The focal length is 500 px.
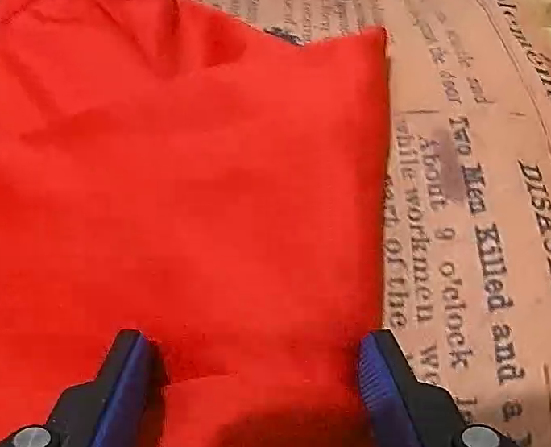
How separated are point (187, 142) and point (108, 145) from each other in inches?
1.24

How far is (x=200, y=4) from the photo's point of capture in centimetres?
26.8

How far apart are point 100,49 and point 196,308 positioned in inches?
6.00

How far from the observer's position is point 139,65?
0.214 meters

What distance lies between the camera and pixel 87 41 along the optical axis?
8.81 inches

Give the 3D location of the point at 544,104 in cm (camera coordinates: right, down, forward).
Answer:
(11.4, -5.0, 18.2)

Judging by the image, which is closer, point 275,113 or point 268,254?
point 268,254

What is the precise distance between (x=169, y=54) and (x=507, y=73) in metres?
0.162

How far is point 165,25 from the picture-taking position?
248 millimetres

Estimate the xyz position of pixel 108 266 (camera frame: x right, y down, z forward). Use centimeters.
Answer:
(-5.1, 1.3, 14.5)

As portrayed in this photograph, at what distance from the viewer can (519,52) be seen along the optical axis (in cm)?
20.6

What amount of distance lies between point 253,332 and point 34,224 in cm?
8.8

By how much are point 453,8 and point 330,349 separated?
20.8 centimetres

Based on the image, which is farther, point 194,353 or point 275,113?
point 275,113

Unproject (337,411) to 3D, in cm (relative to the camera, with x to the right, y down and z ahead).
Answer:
(1.5, 4.5, 11.2)

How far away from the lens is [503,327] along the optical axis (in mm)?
128

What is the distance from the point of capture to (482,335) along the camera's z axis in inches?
5.02

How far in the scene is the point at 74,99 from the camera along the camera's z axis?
0.209 metres

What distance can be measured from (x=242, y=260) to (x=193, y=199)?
0.095 ft

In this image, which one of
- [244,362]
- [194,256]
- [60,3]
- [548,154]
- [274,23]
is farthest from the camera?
[274,23]

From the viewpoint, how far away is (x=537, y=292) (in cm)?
13.3

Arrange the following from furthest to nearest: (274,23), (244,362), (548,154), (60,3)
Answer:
(274,23) > (60,3) > (548,154) > (244,362)

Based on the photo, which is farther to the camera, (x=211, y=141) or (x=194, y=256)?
(x=211, y=141)
